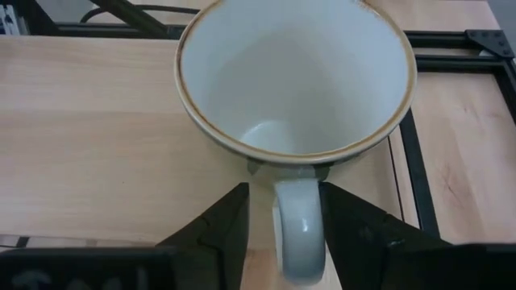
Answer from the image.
Viewed upside down, would the mug look higher in the photo than the handle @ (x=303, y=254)?
no

Which of the mug or the handle would a wiper moving upward from the image's bottom border reach sooner?
the handle

If an ultrasonic sensor beside the lens pinged both, which echo would return first: the mug or the handle?
the handle

If the mug and the handle were towed in a line straight toward the camera, would the mug be in front?
no

